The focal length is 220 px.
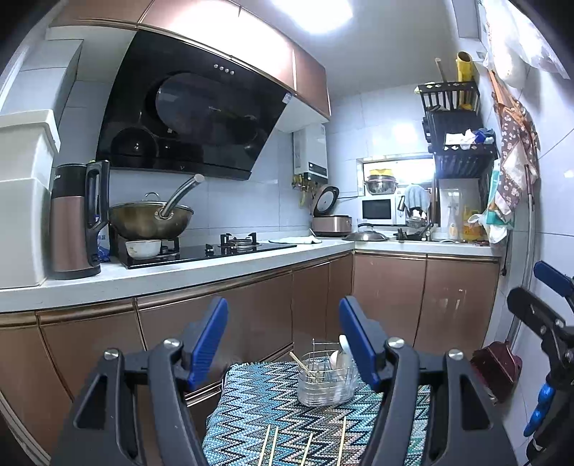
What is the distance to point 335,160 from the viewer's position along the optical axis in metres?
1.883

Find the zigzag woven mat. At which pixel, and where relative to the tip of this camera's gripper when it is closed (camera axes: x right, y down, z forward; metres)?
(258, 405), offset (-0.062, 0.374, 0.305)

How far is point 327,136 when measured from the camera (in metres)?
1.920

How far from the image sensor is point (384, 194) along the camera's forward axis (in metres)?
1.629

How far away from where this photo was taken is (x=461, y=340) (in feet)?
2.746

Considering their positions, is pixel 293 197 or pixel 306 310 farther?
pixel 293 197

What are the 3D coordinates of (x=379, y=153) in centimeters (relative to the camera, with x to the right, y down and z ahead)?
(81.2, -74.5, 164.7)

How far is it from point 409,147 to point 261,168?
1214 mm

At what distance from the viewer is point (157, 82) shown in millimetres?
562

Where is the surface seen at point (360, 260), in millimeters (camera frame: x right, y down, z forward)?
(452, 115, 1250)

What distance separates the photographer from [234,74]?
751 mm

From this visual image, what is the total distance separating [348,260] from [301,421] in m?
0.955

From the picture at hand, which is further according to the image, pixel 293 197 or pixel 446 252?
pixel 293 197

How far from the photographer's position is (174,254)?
2.204 feet

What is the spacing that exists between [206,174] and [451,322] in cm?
157.1

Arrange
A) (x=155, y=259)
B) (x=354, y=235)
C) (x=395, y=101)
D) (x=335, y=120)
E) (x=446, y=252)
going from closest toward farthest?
(x=155, y=259)
(x=446, y=252)
(x=354, y=235)
(x=395, y=101)
(x=335, y=120)

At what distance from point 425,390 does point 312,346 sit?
63.5 centimetres

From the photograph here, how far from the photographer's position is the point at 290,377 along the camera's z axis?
554mm
